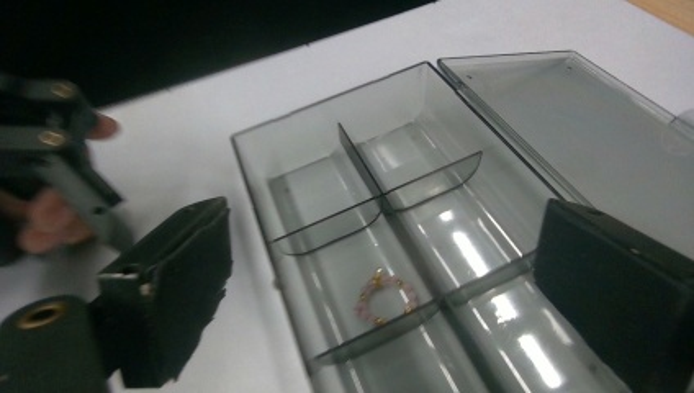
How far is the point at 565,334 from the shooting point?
156 mm

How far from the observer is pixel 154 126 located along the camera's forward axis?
27.6 centimetres

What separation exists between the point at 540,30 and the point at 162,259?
12.85 inches

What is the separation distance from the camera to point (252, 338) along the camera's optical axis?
6.87 inches

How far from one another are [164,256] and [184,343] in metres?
0.017

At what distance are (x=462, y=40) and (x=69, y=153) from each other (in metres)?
0.278

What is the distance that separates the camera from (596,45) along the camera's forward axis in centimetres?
26.6

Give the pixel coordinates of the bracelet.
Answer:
(385,298)

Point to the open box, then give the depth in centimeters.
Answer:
[280,174], 22.8 centimeters

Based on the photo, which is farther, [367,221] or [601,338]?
[367,221]

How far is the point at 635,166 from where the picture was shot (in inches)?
7.93

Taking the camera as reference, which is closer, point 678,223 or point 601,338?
point 601,338

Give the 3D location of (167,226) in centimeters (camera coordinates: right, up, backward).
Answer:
(-3.8, -0.6, -7.5)

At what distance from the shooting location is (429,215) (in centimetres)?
19.7

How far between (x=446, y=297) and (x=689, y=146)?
17.7 cm

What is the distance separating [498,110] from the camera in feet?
0.771

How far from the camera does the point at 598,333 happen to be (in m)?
0.070

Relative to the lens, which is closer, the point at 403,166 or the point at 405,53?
the point at 403,166

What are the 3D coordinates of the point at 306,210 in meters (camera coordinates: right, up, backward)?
(-0.024, -0.009, -0.212)
